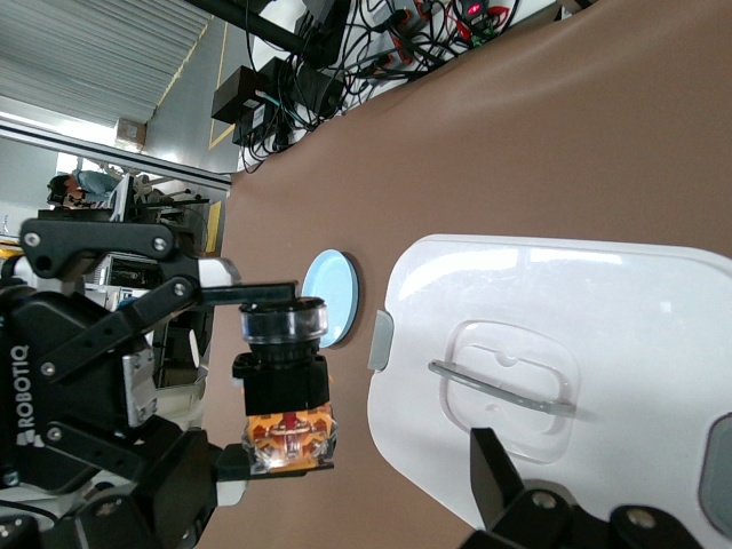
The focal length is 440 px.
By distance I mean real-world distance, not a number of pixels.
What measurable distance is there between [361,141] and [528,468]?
0.664 meters

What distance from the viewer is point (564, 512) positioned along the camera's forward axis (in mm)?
99

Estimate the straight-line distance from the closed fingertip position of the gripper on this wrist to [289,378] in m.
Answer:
0.030

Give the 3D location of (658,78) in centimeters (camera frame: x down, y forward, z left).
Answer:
(-19.4, 42.8, -28.3)

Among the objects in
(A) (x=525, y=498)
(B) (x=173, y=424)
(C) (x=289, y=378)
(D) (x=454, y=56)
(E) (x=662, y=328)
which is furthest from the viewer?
(D) (x=454, y=56)

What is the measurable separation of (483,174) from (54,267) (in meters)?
0.515

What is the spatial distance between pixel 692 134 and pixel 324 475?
28.89 inches

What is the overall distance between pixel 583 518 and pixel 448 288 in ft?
1.024

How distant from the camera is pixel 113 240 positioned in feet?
0.574

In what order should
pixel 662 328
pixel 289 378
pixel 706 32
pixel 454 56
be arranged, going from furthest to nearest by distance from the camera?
1. pixel 454 56
2. pixel 706 32
3. pixel 662 328
4. pixel 289 378

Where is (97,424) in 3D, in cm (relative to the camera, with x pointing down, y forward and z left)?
(6.1, 18.0, 11.1)

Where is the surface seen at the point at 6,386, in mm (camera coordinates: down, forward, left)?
(44, 176, 145)

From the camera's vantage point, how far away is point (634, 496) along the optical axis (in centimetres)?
26.6

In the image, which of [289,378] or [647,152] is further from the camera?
[647,152]

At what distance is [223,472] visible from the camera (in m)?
0.181

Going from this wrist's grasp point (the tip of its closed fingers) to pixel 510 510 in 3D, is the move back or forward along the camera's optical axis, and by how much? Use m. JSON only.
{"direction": "back", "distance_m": 0.062}

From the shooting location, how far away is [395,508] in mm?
641

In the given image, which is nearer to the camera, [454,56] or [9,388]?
[9,388]

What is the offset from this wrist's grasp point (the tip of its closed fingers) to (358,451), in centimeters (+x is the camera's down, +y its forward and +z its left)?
(22.8, 56.3, 0.6)

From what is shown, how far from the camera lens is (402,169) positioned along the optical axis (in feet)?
2.390

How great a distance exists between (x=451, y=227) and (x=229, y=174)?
1.046 meters

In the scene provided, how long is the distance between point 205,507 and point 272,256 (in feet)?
3.111

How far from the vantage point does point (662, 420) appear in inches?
10.20

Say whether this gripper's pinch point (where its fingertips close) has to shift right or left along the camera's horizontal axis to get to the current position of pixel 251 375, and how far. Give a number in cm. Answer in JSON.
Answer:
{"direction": "left", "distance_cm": 3.5}

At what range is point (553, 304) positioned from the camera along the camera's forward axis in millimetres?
327

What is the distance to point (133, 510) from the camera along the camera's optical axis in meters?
0.104

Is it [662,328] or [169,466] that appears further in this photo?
[662,328]
